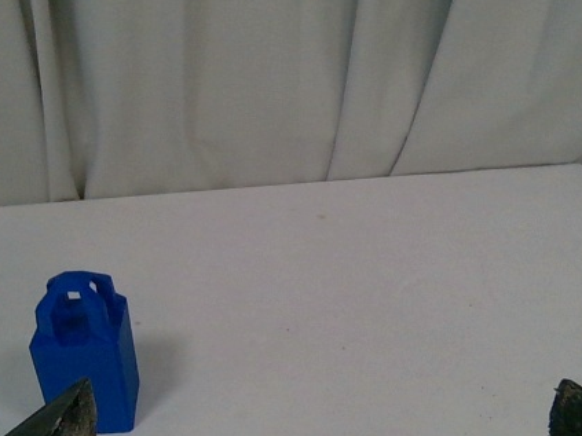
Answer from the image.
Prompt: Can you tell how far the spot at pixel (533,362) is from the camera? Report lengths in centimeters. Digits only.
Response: 38.6

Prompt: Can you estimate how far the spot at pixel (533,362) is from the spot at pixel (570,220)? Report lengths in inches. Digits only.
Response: 10.5

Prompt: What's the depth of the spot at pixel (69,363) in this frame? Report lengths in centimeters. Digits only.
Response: 28.3

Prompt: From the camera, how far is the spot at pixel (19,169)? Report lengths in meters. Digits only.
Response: 0.573

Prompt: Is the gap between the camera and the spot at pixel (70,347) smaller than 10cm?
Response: No.

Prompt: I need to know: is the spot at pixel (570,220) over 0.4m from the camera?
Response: Yes.

